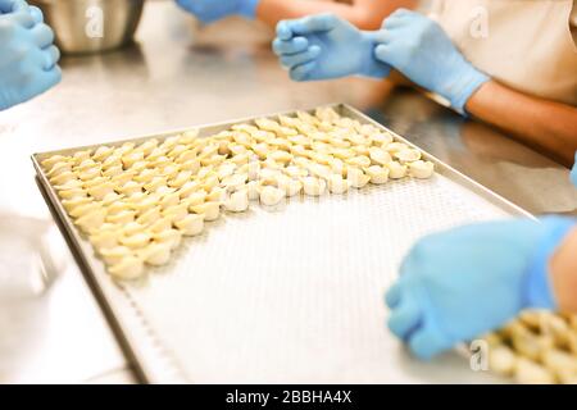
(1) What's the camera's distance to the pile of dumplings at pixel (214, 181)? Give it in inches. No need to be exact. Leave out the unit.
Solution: 39
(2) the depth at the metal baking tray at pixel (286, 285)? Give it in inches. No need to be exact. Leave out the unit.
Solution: 34
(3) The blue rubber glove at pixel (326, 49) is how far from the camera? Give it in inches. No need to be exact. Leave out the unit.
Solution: 47
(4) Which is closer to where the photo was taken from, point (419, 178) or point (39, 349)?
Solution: point (39, 349)
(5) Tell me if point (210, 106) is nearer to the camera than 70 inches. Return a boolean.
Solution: true
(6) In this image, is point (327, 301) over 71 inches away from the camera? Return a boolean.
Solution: false
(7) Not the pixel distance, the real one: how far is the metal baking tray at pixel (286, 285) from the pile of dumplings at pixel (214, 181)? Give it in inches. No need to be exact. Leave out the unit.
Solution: 7
